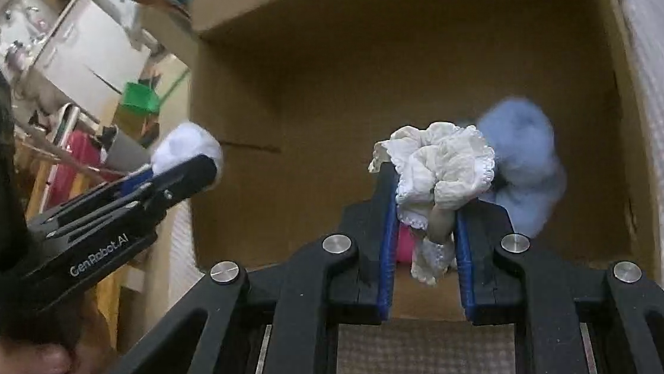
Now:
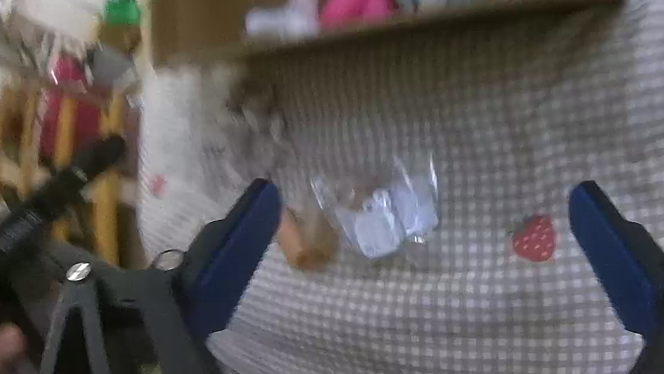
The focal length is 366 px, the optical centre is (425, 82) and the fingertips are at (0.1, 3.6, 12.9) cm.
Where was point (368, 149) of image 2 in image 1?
[400, 365]
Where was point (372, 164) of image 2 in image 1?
out of view
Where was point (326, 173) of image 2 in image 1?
out of view
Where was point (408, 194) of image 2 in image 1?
out of view
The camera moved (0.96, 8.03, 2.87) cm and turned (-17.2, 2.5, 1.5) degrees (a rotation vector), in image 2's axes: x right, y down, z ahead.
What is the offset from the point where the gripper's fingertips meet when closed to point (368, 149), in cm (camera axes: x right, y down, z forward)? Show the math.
Match in image 1: (400, 365)
Lens distortion: too large to triangulate
Depth by eye ≈ 19.6 cm
Right of the camera = (x - centre x) * depth / focal length = (368 - 425) * 19.6 / 366 = -3.1 cm
Down from the camera = (y - centre y) * depth / focal length = (149 - 82) * 19.6 / 366 = 3.6 cm
From the fingertips = (right, down, depth) - fingertips = (-3.1, 3.6, 19.6) - (0.1, 3.6, 12.9) = (-3.2, 0.0, 6.7) cm
Between the fingers? no
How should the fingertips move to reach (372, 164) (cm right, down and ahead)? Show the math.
Match in image 1: out of view, so can't triangulate
Depth by eye ≈ 19.3 cm
Right of the camera = (x - centre x) * depth / focal length = (372 - 425) * 19.3 / 366 = -2.8 cm
Down from the camera = (y - centre y) * depth / focal length = (164 - 82) * 19.3 / 366 = 4.3 cm
From the fingertips = (right, down, depth) - fingertips = (-2.8, 4.3, 19.3) - (0.1, 3.6, 12.9) = (-2.9, 0.7, 6.4) cm
Between the fingers? no
